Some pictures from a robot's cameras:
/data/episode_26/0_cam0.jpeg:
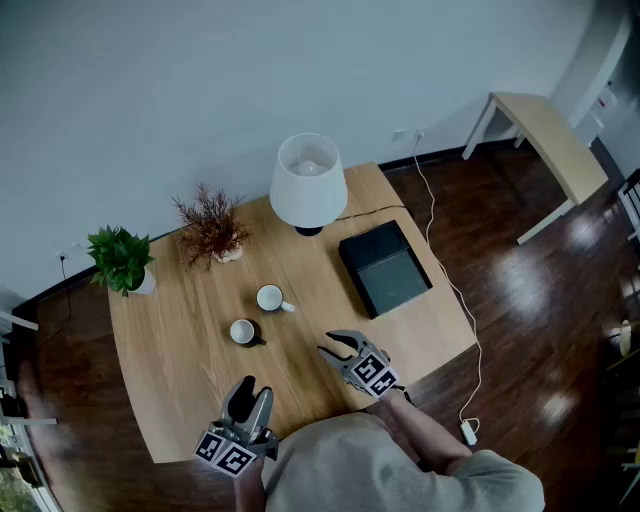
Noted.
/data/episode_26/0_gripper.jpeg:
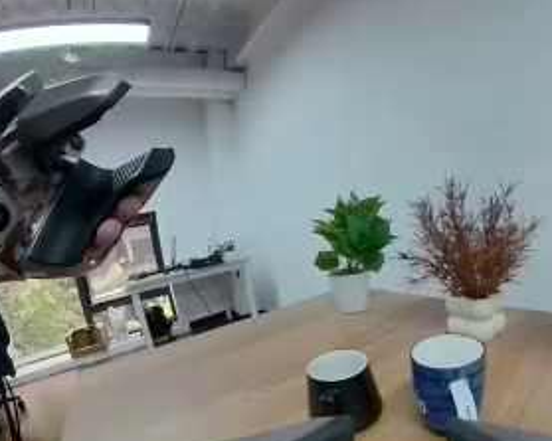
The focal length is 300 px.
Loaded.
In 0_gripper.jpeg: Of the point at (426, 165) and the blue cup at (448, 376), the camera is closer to the blue cup at (448, 376).
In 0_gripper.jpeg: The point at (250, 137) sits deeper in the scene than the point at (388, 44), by 161 centimetres.
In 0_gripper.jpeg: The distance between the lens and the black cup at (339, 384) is 28 centimetres.
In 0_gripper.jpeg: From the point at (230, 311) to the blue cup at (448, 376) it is 353 centimetres.
